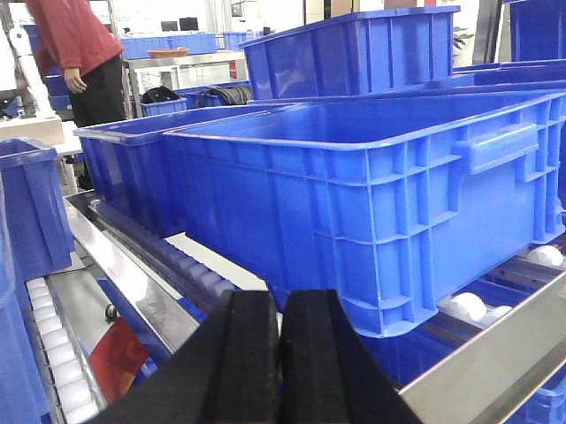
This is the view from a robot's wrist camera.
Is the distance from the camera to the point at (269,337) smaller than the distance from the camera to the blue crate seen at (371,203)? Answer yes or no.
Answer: Yes
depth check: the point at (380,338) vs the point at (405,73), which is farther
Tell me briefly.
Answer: Probably the point at (405,73).
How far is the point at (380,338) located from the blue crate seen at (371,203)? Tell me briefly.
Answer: Roughly 118 mm.
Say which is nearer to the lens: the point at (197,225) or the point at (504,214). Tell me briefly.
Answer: The point at (504,214).
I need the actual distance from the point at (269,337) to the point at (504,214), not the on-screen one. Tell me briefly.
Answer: Around 419 mm.
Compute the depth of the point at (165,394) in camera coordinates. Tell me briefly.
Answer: 71 mm or so.
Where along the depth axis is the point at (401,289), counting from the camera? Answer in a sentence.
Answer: It's 361 mm away.
